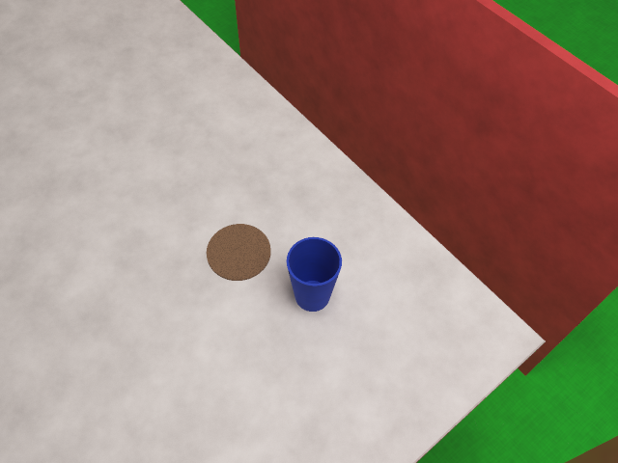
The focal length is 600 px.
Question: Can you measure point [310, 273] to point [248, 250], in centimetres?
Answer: 10.1 centimetres

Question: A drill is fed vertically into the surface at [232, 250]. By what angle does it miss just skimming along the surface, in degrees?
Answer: 90 degrees

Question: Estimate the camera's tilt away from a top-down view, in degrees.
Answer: 32 degrees

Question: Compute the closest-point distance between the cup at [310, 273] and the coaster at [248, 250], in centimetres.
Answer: 5.5 centimetres

